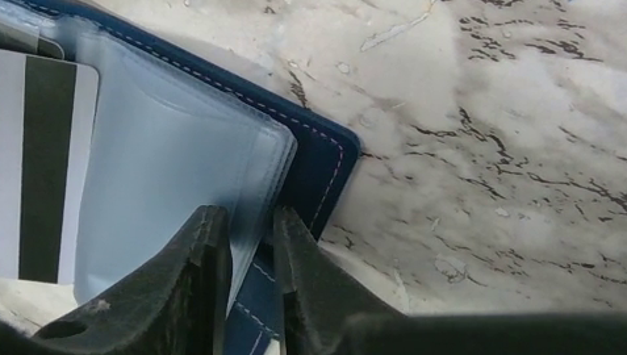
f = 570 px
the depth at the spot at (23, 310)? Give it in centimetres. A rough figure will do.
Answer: 23cm
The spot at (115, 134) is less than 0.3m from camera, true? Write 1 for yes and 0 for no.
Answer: 1
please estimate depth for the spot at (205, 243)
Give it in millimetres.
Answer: 114mm
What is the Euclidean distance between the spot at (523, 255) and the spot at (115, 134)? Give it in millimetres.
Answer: 108mm
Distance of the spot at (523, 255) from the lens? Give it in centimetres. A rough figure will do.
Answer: 14cm
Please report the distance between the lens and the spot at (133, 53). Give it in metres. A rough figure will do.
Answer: 0.14m
